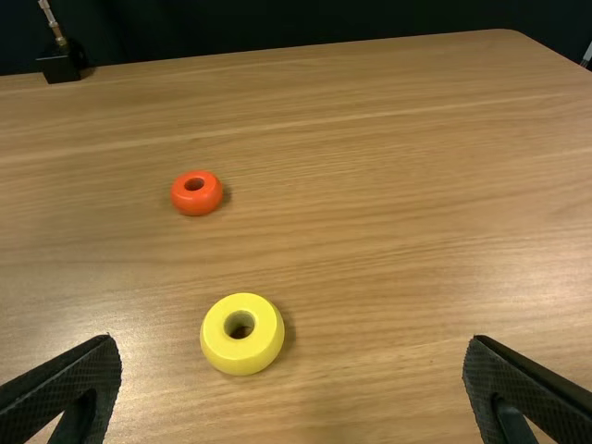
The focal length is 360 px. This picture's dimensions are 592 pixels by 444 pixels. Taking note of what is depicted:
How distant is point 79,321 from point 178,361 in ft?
0.26

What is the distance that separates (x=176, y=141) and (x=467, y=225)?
0.973ft

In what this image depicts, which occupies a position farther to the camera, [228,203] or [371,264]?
[228,203]

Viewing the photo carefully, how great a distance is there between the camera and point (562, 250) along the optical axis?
261 millimetres

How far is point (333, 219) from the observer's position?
0.29 meters

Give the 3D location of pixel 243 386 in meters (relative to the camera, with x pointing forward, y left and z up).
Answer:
(0.202, 0.026, -0.092)

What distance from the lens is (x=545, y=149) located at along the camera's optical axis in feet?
1.15

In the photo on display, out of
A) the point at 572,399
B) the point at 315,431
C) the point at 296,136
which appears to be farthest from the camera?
the point at 296,136

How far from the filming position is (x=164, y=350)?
21.9 cm

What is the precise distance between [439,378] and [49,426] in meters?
0.21

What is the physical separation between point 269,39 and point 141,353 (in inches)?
23.65

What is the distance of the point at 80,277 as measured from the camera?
26.2 cm

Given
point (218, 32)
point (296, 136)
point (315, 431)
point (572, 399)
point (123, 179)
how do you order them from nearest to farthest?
1. point (572, 399)
2. point (315, 431)
3. point (123, 179)
4. point (296, 136)
5. point (218, 32)

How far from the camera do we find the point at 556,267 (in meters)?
0.25

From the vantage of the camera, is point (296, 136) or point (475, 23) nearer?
point (296, 136)

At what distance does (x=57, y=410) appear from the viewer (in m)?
0.07

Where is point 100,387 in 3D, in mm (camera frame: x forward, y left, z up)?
(86, 46, -40)

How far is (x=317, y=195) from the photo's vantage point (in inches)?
12.37

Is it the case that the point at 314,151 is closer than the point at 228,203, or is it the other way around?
the point at 228,203

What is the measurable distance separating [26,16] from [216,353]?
68.9 cm

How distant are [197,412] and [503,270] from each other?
220 mm

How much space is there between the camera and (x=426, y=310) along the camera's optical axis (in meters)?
0.23

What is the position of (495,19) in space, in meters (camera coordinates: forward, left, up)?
(0.652, -0.377, 0.375)
